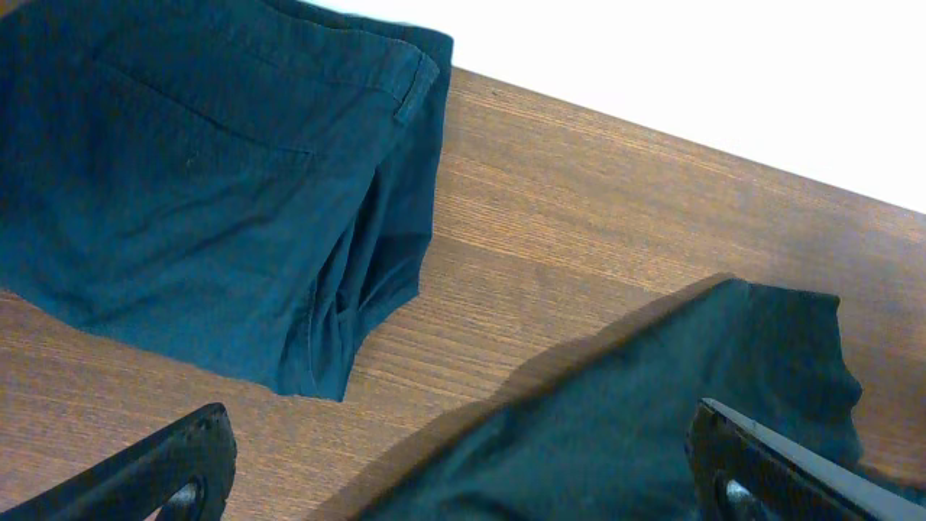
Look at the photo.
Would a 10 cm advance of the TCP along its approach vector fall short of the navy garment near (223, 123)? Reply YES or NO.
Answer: YES
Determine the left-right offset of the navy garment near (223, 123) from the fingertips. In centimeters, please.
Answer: Roughly 14.7 cm to the left.
